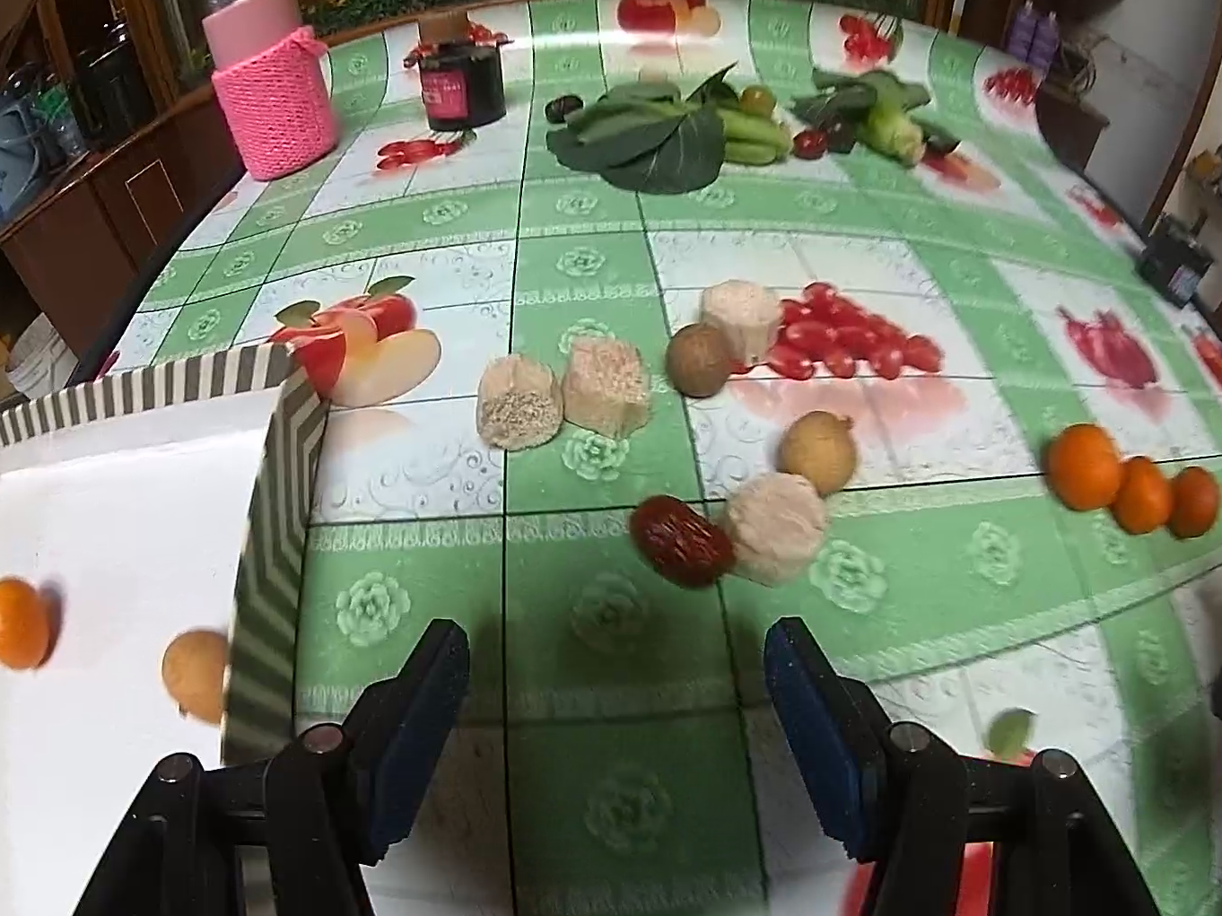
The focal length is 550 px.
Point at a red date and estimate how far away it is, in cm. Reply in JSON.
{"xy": [681, 543], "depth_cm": 13.8}
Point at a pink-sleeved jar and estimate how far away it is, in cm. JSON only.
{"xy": [270, 72], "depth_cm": 23.2}
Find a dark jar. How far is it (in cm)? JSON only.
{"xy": [462, 79], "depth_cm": 28.3}
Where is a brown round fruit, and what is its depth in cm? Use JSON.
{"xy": [193, 675], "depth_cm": 10.7}
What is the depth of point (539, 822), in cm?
11.3
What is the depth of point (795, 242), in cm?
23.3
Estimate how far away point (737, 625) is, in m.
0.141
